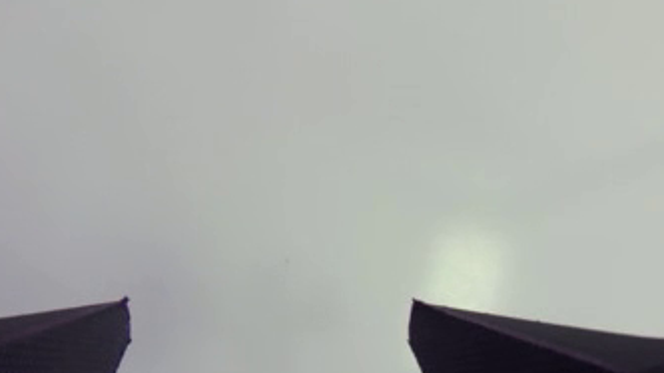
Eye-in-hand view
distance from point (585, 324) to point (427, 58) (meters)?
0.210 m
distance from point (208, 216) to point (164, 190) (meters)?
0.030 m
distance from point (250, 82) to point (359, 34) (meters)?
0.079 m
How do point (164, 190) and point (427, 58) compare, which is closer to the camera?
Point (164, 190)
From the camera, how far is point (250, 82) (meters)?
0.267 m
